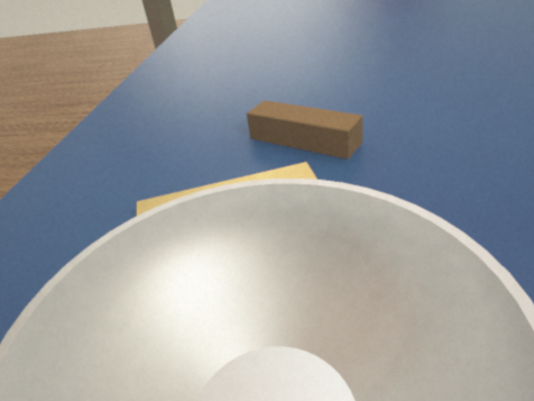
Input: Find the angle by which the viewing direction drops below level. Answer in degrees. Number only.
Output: 36
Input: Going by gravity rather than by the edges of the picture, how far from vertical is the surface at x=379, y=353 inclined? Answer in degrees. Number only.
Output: 53
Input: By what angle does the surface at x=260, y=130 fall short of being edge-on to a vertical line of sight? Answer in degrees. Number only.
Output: 0
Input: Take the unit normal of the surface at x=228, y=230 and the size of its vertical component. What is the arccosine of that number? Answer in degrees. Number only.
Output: 60
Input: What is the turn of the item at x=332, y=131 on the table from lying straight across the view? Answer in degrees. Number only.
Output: 33
